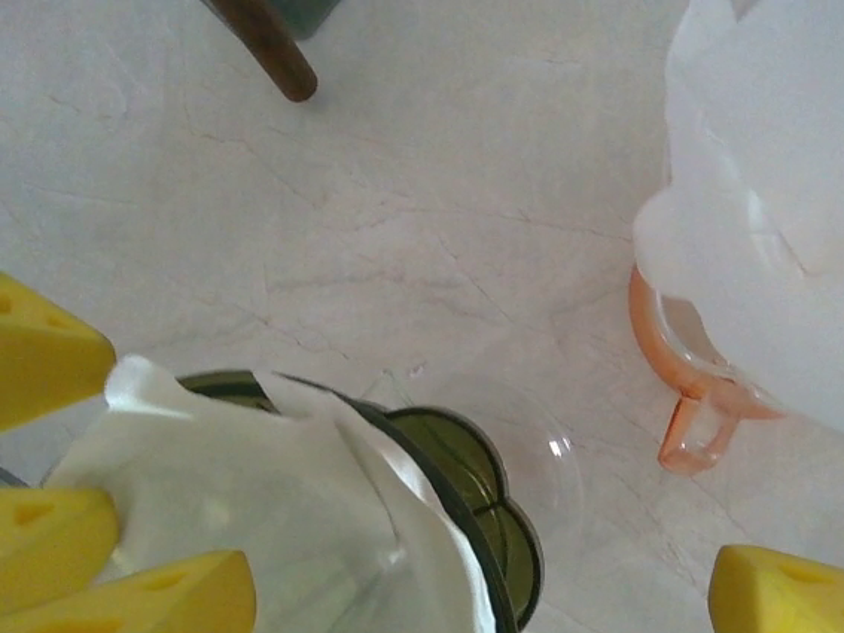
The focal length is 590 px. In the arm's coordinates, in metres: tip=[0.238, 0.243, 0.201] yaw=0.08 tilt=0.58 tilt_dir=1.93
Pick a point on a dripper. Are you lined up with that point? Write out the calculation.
Dripper: at (491, 507)
Where the gripper would land: (478, 580)
Error right in the image ≈ -0.010 m (as if seen from straight overhead; perspective puts the point's pixel right of the landing spot)
Error up in the image ≈ 0.000 m
Image right, in the arm's axes = (cos(yaw), sin(yaw)) = (cos(0.08), sin(0.08)) = (0.997, 0.080)
Image up, in the arm's axes = (-sin(yaw), cos(yaw)) = (-0.080, 0.997)
Move = error right × image right + error up × image up = -0.010 × (0.997, 0.080) + 0.000 × (-0.080, 0.997) = (-0.010, -0.001) m
Target = tip + move = (0.238, 0.243) + (-0.010, -0.001) = (0.228, 0.242) m
Length of the move = √((-0.010)² + (-0.001)²) = 0.010 m
Lined up (within 0.02 m)? 0.010 < 0.02, so yes
